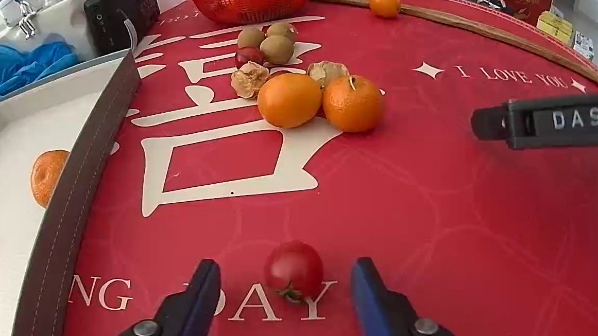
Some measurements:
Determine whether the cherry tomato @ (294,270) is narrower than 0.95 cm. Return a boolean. False
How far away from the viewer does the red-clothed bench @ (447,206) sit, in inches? 5.6 in.
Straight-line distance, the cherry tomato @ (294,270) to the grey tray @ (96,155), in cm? 14.9 cm.
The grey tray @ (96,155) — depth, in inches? 7.0 in.
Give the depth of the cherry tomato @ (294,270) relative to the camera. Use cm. 11.0 cm.
